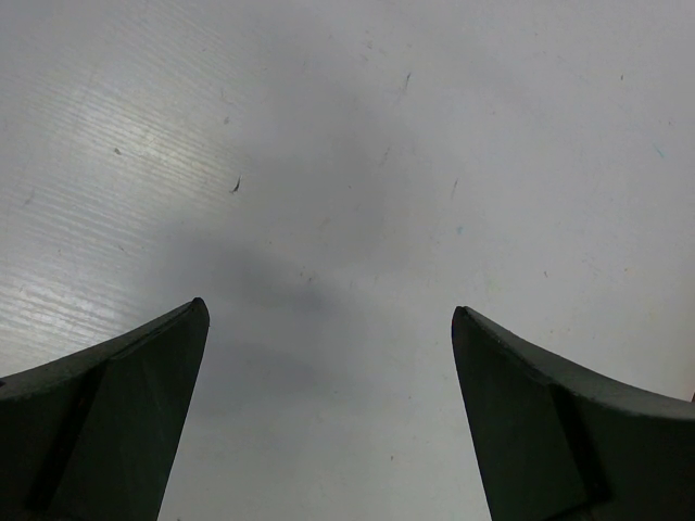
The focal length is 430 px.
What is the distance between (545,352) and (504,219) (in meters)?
0.270

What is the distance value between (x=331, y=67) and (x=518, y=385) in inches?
9.86

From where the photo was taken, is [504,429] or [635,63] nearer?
[504,429]

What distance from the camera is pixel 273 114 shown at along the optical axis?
0.272 m

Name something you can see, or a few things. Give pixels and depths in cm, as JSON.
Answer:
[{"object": "white table", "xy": [348, 130], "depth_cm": 29.2}]

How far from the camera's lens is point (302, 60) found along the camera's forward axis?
275 millimetres

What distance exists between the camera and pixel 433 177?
1.055 feet

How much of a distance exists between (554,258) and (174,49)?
0.338 meters

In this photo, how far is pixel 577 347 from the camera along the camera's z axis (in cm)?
40.5

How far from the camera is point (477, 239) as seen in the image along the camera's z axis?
0.344m

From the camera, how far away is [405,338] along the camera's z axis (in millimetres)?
331

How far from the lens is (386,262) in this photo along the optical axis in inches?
12.43

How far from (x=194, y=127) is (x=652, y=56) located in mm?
415

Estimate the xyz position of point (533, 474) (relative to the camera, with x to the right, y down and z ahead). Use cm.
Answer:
(3.8, 4.3, 8.5)

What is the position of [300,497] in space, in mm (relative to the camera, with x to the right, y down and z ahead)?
(-34, 174, 314)

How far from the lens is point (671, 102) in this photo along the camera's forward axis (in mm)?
410

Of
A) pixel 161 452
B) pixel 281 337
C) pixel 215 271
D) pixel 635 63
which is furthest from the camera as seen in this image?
pixel 635 63

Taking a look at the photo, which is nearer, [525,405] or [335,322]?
[525,405]
